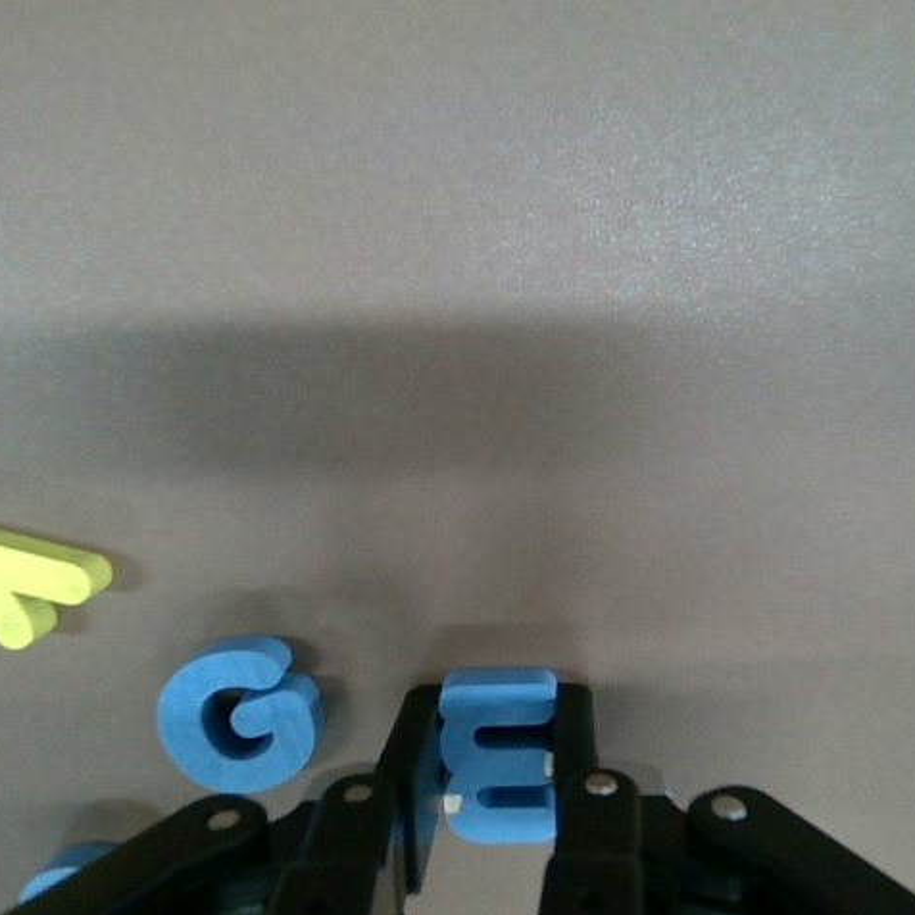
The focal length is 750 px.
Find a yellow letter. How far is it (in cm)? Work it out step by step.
Position in the image: (6, 587)
Edges: (4, 646), (23, 534)
Apparent span = sqrt((23 - 4)**2 + (646 - 534)**2) = 114 px
Actual span ~ 2.2 cm
Distance = focal length * actual span / apparent span = 750 * 2.2 / 114 = 14.5 cm
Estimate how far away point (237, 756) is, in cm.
15.1
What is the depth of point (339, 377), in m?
0.14
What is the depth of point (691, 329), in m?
0.14
